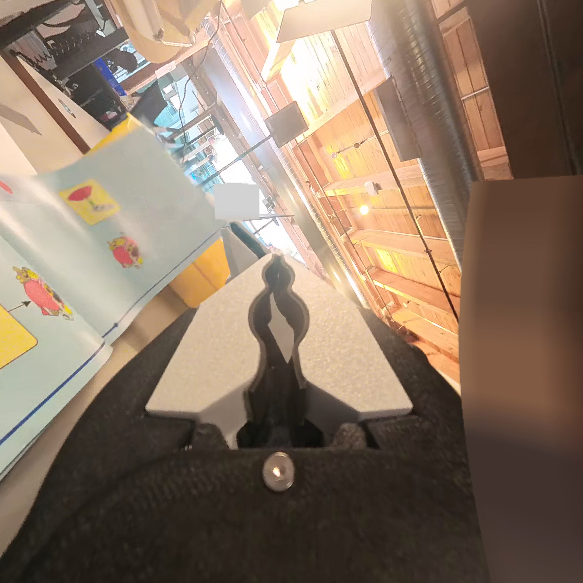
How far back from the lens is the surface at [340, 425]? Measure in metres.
The surface at [340, 425] has a depth from the camera of 0.069 m.
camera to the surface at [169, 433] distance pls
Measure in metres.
Looking through the camera, the surface at [169, 433] is about 0.060 m away.
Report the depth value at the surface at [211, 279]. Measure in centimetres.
The range from the camera to the surface at [211, 279] is 39.8 cm.
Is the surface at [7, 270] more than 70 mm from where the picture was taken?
yep
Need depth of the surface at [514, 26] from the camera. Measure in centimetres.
The surface at [514, 26] is at a depth of 173.4 cm.
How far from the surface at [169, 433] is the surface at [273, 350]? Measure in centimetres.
The real-world distance between the surface at [273, 350] and the surface at [169, 433] is approximately 11.6 cm.
